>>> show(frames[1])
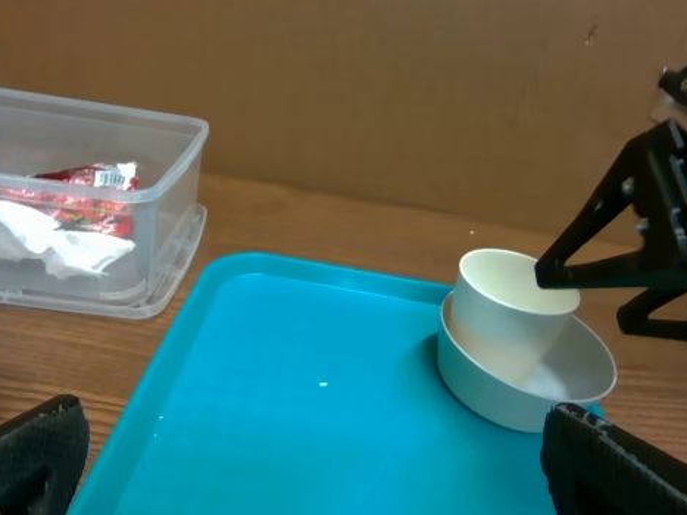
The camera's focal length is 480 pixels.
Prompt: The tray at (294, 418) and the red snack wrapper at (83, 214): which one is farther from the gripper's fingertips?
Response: The red snack wrapper

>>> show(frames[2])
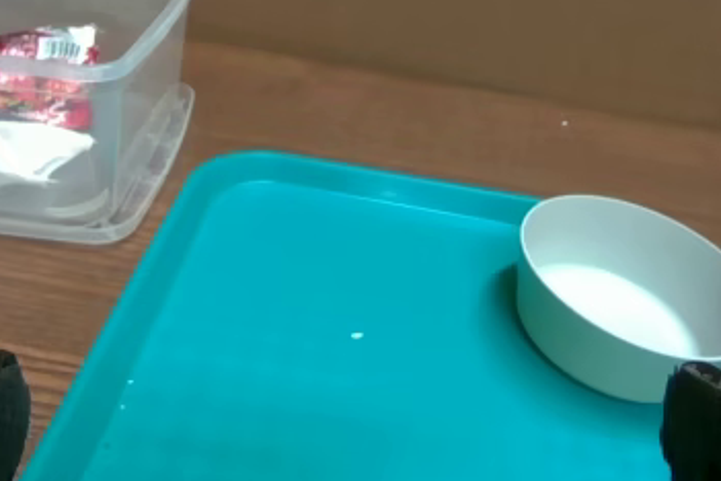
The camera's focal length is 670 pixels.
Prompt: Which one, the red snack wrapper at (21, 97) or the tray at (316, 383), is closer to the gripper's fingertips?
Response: The tray

